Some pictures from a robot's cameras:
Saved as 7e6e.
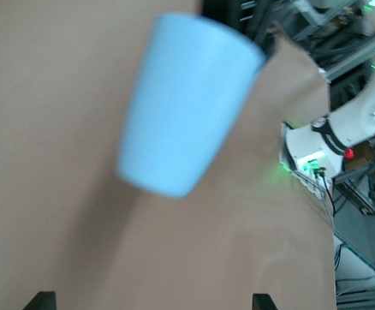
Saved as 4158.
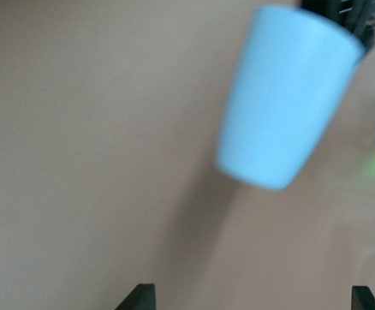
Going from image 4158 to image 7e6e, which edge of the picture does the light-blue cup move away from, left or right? right
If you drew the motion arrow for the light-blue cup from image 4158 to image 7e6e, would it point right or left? left
